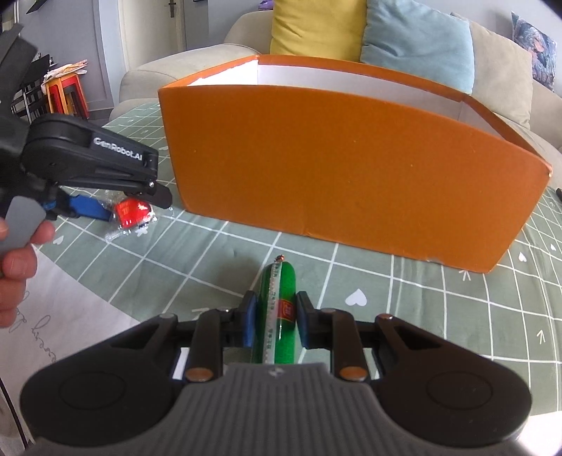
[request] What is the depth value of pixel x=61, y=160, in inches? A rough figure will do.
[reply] 4
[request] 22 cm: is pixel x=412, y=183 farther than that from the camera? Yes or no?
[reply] No.
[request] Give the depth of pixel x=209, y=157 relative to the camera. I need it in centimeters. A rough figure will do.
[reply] 18
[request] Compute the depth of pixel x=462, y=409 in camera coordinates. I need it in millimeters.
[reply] 36
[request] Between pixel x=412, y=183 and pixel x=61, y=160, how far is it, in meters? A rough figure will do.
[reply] 0.21
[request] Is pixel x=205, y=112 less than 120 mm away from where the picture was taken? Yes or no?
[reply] No.
